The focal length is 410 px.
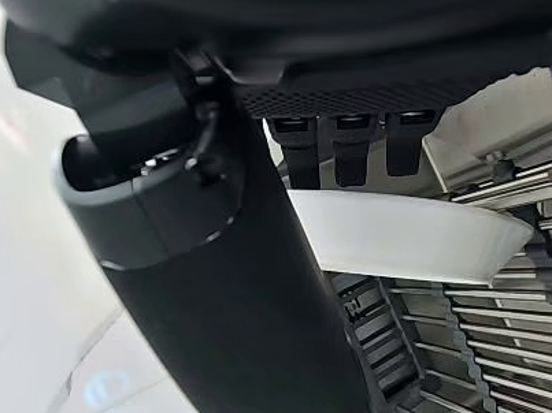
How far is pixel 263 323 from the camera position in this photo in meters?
0.062

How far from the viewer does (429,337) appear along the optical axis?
1.221 feet

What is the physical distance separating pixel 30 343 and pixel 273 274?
0.497 m

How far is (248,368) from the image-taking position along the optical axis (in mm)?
64

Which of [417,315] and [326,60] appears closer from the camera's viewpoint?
[326,60]

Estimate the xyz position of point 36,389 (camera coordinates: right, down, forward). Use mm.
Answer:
(-257, 197, 452)

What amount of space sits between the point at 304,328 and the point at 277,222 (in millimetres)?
18

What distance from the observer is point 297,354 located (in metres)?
0.065

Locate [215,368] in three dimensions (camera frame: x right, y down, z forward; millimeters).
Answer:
(-9, 25, 64)

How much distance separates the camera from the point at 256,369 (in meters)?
0.065

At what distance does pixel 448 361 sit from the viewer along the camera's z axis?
1.192 ft

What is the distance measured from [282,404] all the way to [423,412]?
0.368m

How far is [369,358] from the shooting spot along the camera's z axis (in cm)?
37.4

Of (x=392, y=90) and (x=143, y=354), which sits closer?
(x=392, y=90)

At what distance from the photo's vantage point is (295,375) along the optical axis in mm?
66

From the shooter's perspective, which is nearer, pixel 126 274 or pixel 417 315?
pixel 126 274

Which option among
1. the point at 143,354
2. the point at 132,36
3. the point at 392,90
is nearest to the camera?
the point at 132,36

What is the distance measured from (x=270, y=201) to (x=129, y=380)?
48.6 centimetres

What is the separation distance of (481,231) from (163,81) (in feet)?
0.517

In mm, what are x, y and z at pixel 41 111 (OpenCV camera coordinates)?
(-270, -110, 499)

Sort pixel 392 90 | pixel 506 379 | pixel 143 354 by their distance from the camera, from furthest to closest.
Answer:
1. pixel 143 354
2. pixel 506 379
3. pixel 392 90

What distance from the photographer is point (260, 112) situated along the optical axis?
0.083 metres

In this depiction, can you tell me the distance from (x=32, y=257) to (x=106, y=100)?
493 mm
